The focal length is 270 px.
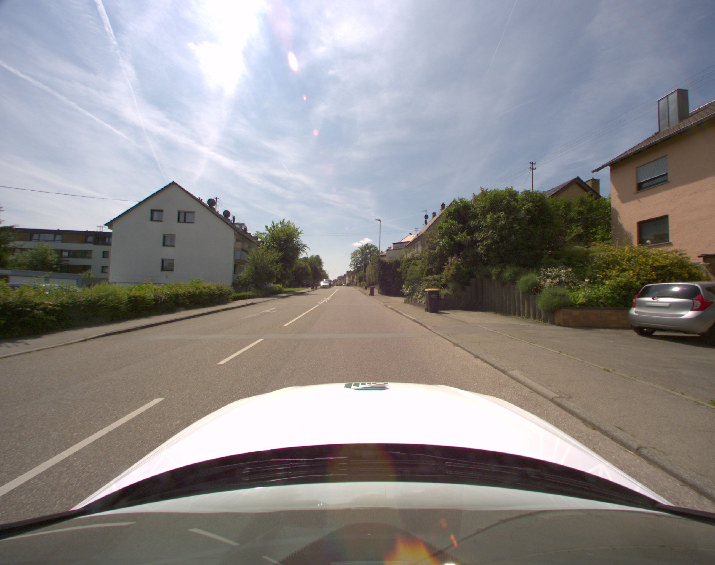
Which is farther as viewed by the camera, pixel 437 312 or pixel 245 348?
pixel 437 312

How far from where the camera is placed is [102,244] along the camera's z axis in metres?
52.6

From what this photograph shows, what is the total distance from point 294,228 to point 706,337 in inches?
1294

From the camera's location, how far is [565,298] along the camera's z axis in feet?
29.1

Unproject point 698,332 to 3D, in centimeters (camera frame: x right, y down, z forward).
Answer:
(776, 118, 619)

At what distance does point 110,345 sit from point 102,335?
1.43m

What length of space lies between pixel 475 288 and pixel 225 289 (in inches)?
579

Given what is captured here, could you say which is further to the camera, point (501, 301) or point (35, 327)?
point (501, 301)

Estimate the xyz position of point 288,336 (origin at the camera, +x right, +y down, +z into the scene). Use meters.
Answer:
(-2.09, 1.57, 7.59)

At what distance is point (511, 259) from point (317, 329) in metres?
9.30

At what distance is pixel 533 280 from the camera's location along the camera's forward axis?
10.1 m

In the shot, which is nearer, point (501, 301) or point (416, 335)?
point (416, 335)

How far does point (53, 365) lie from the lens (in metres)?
5.18

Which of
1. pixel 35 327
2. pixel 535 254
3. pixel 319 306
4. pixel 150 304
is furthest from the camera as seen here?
pixel 319 306

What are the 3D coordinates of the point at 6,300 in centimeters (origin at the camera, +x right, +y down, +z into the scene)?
(-908, 49, 683)

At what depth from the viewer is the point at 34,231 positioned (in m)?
51.0

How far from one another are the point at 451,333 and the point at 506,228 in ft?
23.0

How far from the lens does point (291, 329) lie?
8.78 meters

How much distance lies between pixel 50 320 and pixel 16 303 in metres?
0.92

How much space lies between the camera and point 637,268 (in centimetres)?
931

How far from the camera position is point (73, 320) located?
835 centimetres

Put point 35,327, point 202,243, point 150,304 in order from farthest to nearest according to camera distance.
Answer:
1. point 202,243
2. point 150,304
3. point 35,327

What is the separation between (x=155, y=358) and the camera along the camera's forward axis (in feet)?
17.9
